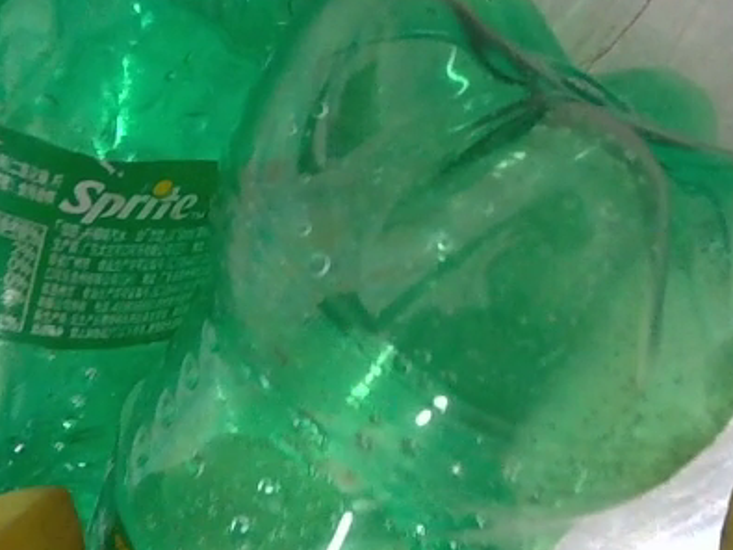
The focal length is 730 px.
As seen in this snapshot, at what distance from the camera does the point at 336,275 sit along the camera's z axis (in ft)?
0.234

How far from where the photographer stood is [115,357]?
0.337 feet

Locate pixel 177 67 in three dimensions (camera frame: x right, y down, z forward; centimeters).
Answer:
(-2.2, -2.5, 8.6)

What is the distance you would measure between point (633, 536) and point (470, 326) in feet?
0.251

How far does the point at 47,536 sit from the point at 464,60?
0.235ft

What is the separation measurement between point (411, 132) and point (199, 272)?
4.4 cm

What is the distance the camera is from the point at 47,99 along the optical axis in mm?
82

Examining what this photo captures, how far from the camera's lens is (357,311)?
7.1cm

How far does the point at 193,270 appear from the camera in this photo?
0.328 feet

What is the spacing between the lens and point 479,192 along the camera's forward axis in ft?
0.215

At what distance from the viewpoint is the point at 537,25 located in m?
0.103

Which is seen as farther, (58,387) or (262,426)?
(58,387)

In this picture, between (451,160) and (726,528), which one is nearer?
(451,160)

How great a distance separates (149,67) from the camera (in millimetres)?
85

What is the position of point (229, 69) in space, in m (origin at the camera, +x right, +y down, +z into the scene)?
(-0.017, -0.025, 0.089)

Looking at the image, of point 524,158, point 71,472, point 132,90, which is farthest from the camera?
point 71,472

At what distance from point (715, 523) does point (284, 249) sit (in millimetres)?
87

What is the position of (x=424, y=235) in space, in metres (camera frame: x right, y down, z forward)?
(0.005, -0.004, 0.067)

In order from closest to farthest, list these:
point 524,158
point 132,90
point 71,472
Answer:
1. point 524,158
2. point 132,90
3. point 71,472

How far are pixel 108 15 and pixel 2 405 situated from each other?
0.190ft

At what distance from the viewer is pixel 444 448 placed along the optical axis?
2.75 inches

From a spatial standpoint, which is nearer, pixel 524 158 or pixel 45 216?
pixel 524 158

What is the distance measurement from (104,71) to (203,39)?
0.039 feet
